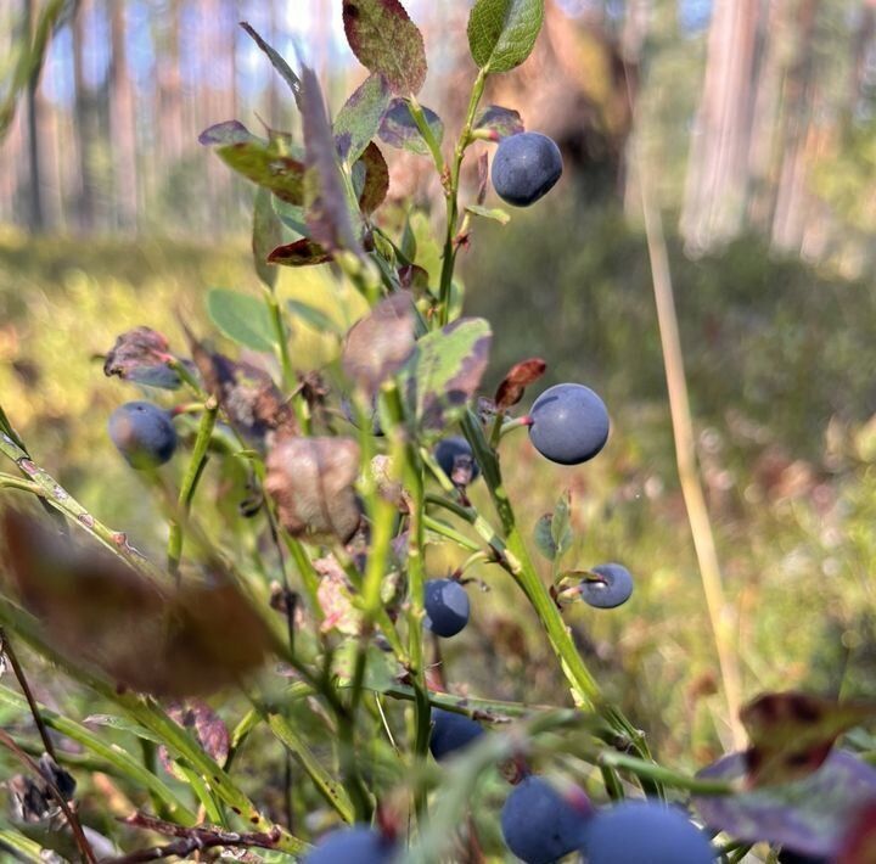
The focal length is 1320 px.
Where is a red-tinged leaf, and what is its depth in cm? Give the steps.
Pixel: (324, 175)
Opposite edges: (307, 68), (336, 248)
Apparent size = √((336 − 307)² + (248 − 68)²) = 182 px
Real size ≈ 1.4 cm
Depth = focal length × real size ÷ apparent size = 1320 × 1.4 ÷ 182 = 10.2 cm
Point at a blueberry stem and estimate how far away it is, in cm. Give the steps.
Pixel: (190, 484)
Opposite edges: (170, 574), (212, 397)
Apparent size = √((212 − 170)² + (574 − 397)²) = 182 px
Real size ≈ 1.9 cm
Depth = focal length × real size ÷ apparent size = 1320 × 1.9 ÷ 182 = 13.8 cm
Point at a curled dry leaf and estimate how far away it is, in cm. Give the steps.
Pixel: (243, 393)
Opposite edges: (186, 335), (293, 433)
Apparent size = √((293 − 186)² + (433 − 335)²) = 145 px
Real size ≈ 1.5 cm
Depth = focal length × real size ÷ apparent size = 1320 × 1.5 ÷ 145 = 13.7 cm
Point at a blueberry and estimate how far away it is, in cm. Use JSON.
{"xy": [568, 424], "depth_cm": 13.6}
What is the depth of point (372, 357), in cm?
9.9
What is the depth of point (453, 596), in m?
0.145
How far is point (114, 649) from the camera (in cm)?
9.0
